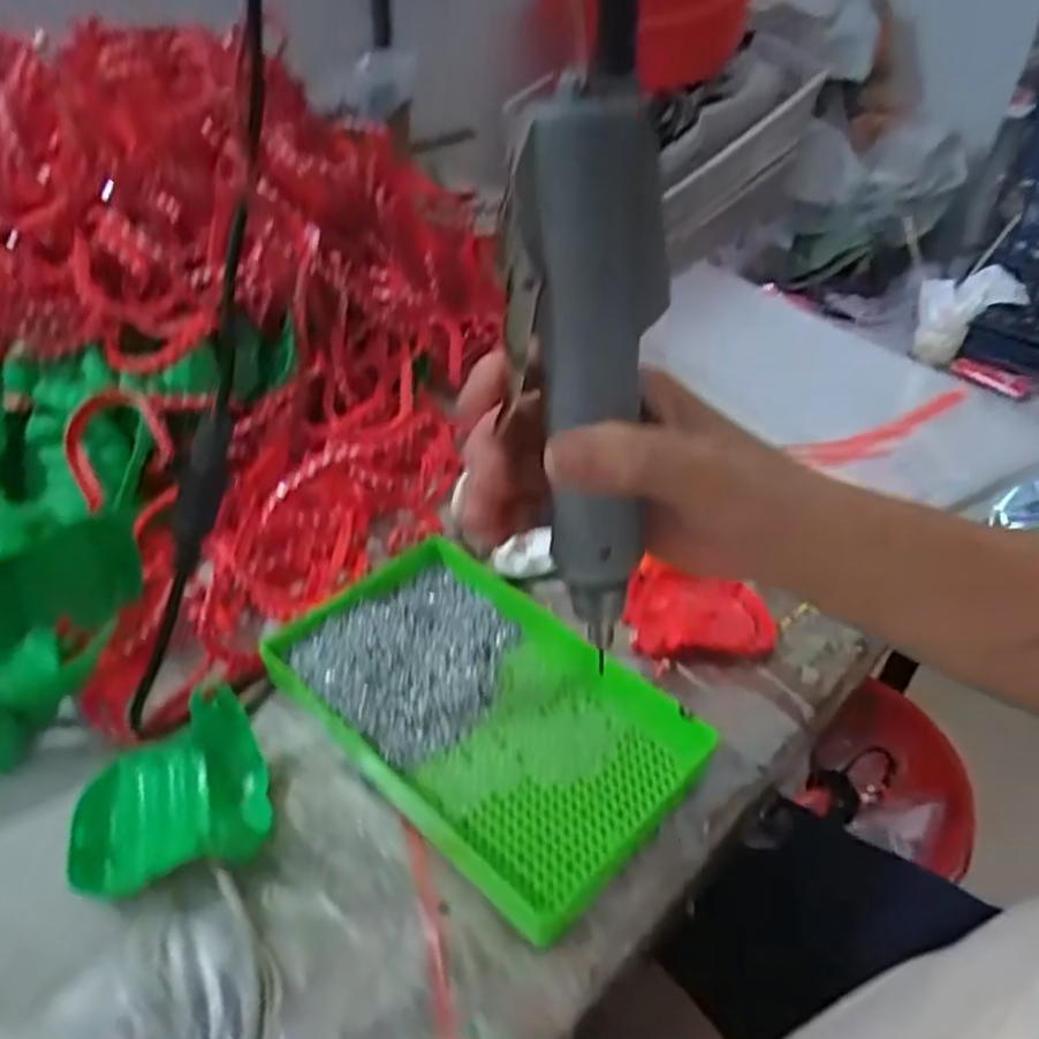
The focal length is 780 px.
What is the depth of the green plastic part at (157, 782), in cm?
41.8
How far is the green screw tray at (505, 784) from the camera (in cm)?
47.7
